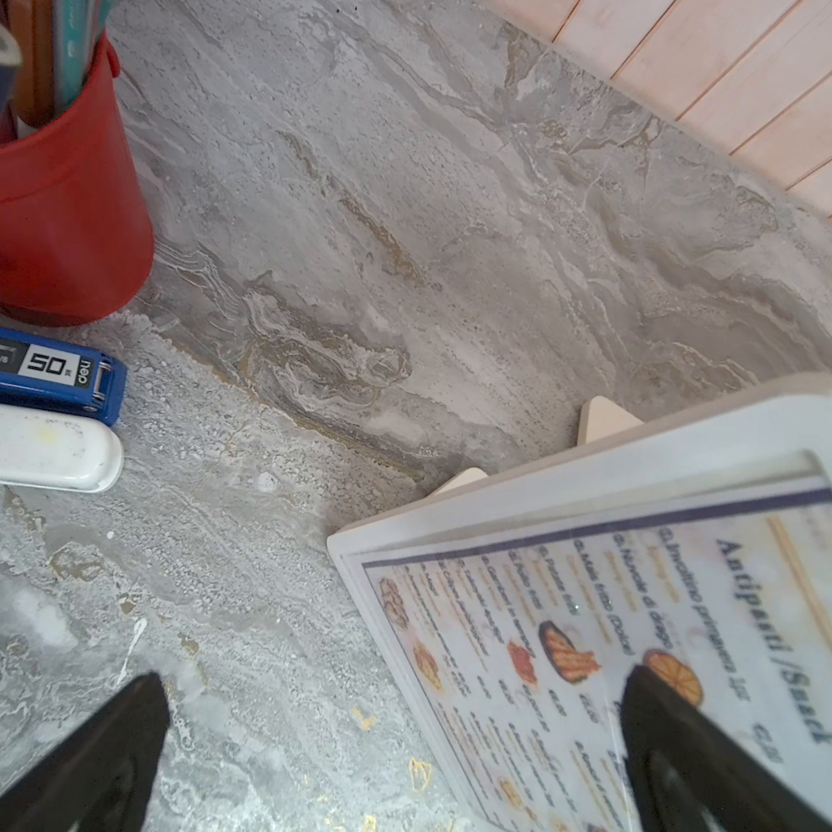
lateral correction for the old menu seen at 729,591:
8.2 cm right
left-right and up-down from the tool axis to the blue stapler seen at 76,376:
13.6 cm left, then 1.4 cm up
the red pencil cup seen at 30,215 from fingertips, gripper axes:
12.3 cm left, then 7.6 cm up, then 11.1 cm forward
the old menu seen at 729,591 along-axis distance ahead of gripper:
2.2 cm
the blue stapler seen at 76,376 depth along approach from fingertips:
12.7 cm
